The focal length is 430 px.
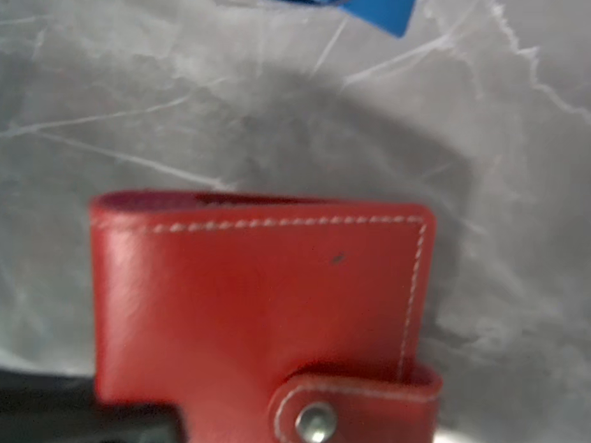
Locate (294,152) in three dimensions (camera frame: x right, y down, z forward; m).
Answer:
(0.000, -0.019, 0.129)

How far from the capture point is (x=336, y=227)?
0.094 metres

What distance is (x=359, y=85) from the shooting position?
0.122 m

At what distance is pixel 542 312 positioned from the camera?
10.8cm

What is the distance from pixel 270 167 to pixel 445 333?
68mm

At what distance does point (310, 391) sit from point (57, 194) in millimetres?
122

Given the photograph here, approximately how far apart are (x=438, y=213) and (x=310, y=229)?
1.64 inches

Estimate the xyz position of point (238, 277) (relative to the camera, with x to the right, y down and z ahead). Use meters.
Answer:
(-0.012, 0.012, 0.096)

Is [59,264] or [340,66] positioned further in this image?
[59,264]

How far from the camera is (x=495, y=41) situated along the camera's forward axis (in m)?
0.109

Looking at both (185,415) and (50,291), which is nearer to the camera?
(185,415)

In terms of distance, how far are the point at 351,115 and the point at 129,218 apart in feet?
0.214

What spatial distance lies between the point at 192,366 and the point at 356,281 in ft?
0.139

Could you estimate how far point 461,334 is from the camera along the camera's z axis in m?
0.115

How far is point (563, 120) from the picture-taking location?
105 millimetres

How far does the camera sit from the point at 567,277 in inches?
4.15

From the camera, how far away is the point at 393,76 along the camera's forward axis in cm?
11.9

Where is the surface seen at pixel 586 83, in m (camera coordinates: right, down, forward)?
(0.070, -0.031, 0.103)

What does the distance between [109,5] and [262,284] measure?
0.112m

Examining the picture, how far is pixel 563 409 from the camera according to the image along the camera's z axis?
107 millimetres

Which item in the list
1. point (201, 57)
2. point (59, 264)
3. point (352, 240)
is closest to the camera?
point (352, 240)

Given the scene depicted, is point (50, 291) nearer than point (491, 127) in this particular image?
No

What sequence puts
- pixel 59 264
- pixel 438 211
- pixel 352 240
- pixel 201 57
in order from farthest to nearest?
pixel 59 264 → pixel 201 57 → pixel 438 211 → pixel 352 240
